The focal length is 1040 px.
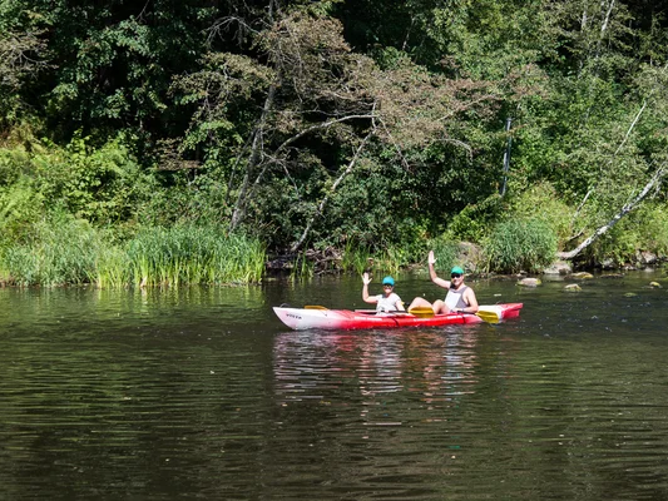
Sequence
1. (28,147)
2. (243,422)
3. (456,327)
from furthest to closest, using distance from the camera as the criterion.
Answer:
(28,147), (456,327), (243,422)

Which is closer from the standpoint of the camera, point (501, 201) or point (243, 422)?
point (243, 422)

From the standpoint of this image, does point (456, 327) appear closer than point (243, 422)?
No

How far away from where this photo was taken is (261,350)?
47.2ft

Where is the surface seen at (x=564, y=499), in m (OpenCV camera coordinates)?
(1.61, 1.73, 7.24)

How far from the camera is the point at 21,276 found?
23378 mm

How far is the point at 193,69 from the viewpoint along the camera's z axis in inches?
1187

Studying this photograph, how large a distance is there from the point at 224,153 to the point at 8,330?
14.2 metres

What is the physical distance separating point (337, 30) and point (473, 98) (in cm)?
544

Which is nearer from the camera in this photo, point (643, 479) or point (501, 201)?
point (643, 479)

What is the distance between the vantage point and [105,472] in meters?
7.93

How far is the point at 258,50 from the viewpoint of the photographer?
2826 cm

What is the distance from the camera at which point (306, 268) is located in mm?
27854

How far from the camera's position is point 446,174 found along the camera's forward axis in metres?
30.8

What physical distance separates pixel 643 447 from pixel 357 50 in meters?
25.5

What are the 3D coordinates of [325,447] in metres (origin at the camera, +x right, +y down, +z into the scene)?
(-0.07, 1.64, 8.66)

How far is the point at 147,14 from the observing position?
99.0ft

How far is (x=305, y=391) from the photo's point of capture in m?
11.2

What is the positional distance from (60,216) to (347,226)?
761 centimetres

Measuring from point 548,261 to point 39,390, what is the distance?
1824 centimetres

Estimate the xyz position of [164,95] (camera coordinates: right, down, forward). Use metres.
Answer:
(-5.00, -4.58, 30.86)

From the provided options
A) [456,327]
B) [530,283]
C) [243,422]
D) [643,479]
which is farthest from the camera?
[530,283]

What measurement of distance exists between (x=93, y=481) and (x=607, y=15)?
3404cm
